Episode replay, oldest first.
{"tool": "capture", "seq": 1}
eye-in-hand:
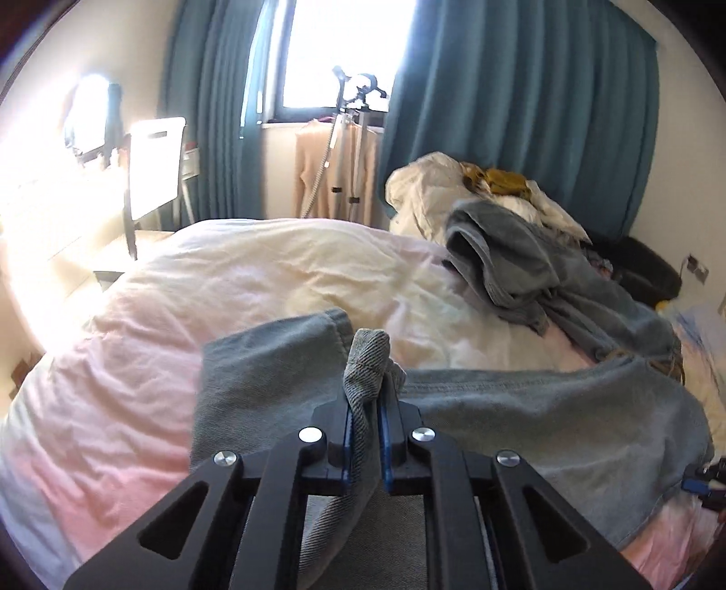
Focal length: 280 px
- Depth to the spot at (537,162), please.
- 110cm
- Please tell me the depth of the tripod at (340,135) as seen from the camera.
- 104cm
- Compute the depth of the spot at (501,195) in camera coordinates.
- 91cm
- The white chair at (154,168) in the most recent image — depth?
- 68cm
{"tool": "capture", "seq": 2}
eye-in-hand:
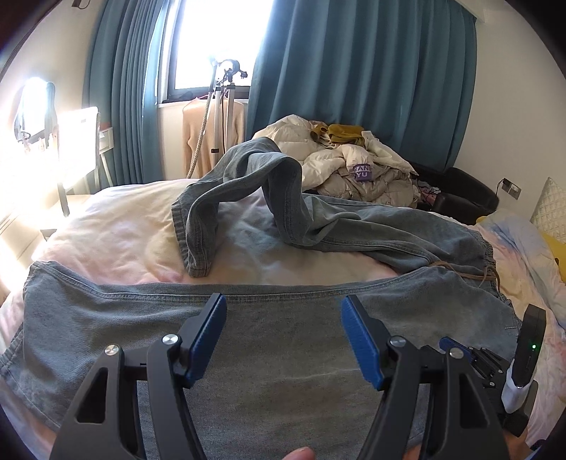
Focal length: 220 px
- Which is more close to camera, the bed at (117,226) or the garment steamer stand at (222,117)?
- the bed
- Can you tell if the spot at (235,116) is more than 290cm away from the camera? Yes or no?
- no
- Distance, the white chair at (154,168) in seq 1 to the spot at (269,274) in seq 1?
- 84cm
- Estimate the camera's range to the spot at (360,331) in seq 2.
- 9cm
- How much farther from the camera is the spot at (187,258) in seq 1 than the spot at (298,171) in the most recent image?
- 9cm
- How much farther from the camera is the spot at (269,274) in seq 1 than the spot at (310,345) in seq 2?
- 11cm
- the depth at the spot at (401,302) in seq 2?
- 27cm
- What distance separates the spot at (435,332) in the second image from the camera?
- 25cm
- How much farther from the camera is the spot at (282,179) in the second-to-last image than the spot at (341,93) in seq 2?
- 24cm
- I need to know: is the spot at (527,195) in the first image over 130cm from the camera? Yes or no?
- no
